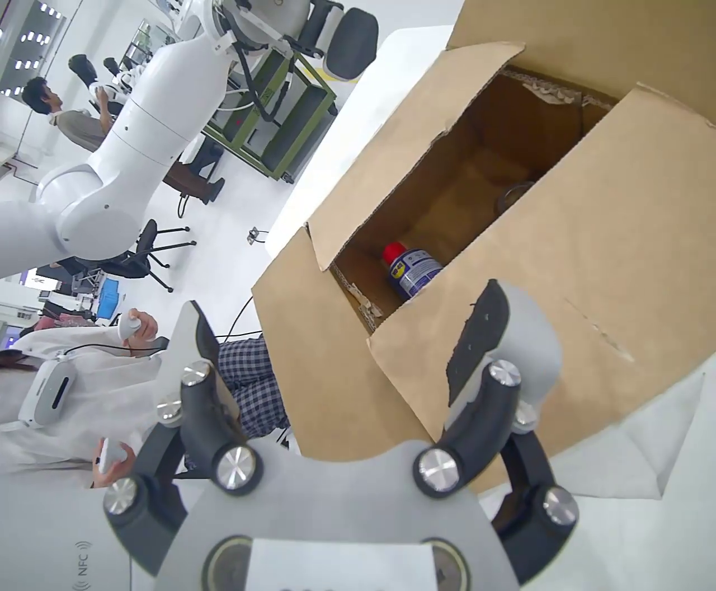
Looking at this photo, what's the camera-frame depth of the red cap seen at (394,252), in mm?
The depth is 350 mm.
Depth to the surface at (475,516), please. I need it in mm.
It's roughly 49 mm from the lens.
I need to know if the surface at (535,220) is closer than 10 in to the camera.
Yes.
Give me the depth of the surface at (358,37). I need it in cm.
The depth is 22.8 cm.
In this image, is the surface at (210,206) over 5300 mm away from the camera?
No.
